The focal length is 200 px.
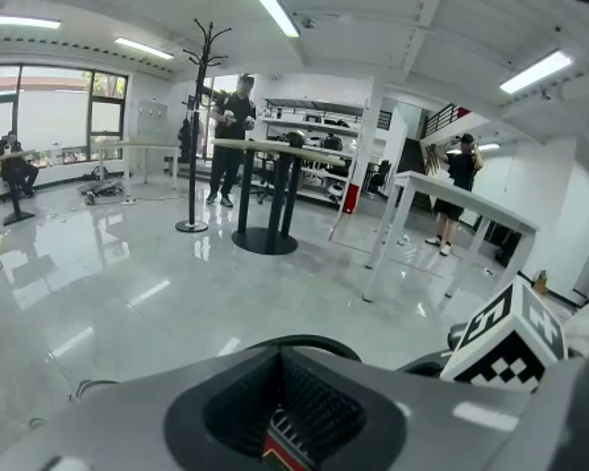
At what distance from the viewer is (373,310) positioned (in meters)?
1.040

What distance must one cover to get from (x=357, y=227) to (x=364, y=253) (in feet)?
3.251

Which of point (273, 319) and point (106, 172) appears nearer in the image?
point (273, 319)

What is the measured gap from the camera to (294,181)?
164.9 cm

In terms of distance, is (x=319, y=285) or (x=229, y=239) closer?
(x=319, y=285)

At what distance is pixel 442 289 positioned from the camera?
1449mm

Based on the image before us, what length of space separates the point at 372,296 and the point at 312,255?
0.606 meters

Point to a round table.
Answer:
(269,155)

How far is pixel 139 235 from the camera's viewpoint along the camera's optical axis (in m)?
1.308

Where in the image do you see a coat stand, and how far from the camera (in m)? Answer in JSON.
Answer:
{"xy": [195, 114], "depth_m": 1.306}

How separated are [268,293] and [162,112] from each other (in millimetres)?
5577

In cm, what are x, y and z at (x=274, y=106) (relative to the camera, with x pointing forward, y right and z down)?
(376.5, -36.8, -266.1)

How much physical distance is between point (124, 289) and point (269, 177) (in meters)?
2.787

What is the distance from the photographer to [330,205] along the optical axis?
13.069 ft

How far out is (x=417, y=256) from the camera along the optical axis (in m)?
2.113

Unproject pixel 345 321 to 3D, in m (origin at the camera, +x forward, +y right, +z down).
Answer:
(0.925, 0.260, 0.421)

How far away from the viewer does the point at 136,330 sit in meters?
0.596

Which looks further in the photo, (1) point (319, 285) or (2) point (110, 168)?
(2) point (110, 168)

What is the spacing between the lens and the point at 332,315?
944mm
